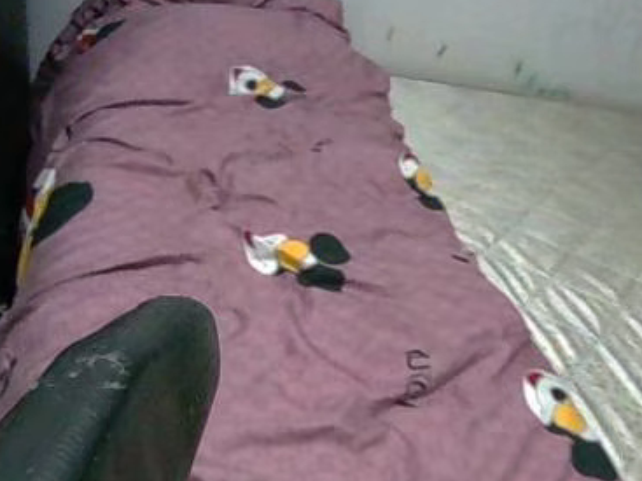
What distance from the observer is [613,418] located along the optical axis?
2.251 ft

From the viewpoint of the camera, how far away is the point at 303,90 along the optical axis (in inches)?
47.36

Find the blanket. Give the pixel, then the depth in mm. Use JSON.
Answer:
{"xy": [305, 347], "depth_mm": 670}

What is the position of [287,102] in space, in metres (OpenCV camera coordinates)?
(-0.051, -0.218, 1.157)

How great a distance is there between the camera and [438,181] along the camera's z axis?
1.092 m

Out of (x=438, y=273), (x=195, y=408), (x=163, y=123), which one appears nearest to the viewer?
(x=195, y=408)

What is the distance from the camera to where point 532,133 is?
1.372 metres

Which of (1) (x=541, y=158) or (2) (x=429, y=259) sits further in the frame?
(1) (x=541, y=158)

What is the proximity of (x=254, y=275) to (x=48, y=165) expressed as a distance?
373 mm

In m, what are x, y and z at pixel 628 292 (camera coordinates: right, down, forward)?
(0.408, 0.069, 0.906)

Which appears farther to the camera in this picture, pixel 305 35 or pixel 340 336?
pixel 305 35

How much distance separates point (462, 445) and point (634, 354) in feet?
1.027

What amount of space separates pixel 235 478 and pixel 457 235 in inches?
20.99

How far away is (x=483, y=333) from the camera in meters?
0.724

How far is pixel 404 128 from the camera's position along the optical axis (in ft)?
4.107

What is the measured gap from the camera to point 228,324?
0.683m

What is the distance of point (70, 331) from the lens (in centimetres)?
65.5

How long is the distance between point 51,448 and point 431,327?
0.674m
